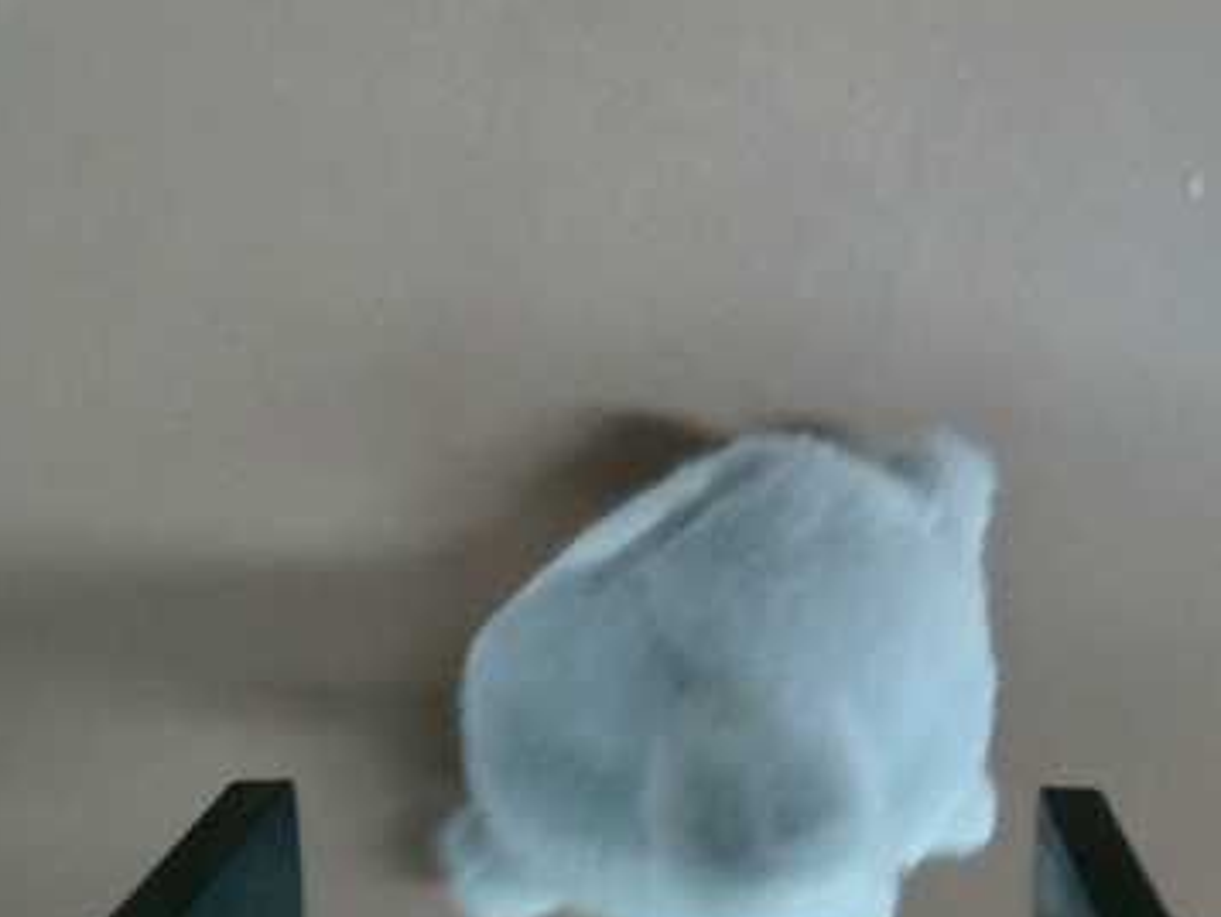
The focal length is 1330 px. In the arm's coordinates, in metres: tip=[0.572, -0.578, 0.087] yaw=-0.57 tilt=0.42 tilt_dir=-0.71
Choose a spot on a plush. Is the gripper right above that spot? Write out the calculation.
Plush: pixel (733, 699)
Where the gripper would land: (580, 755)
Offset right in the image ~ 0.020 m
Offset up in the image ~ 0.009 m
Image right, in the arm's axes = (cos(yaw), sin(yaw)) = (cos(-0.57), sin(-0.57)) = (0.842, -0.540)
Image up, in the arm's axes = (-sin(yaw), cos(yaw)) = (0.540, 0.842)
Move = offset right * image right + offset up * image up = 0.020 * (0.842, -0.540) + 0.009 * (0.540, 0.842) = (0.022, -0.003) m
Goal = tip + move = (0.572, -0.578) + (0.022, -0.003) = (0.594, -0.581) m
Distance to move = sqrt(0.022**2 + (-0.003)**2) = 0.022 m
Lined up (within 0.02 m)? 0.022 >= 0.02, so no
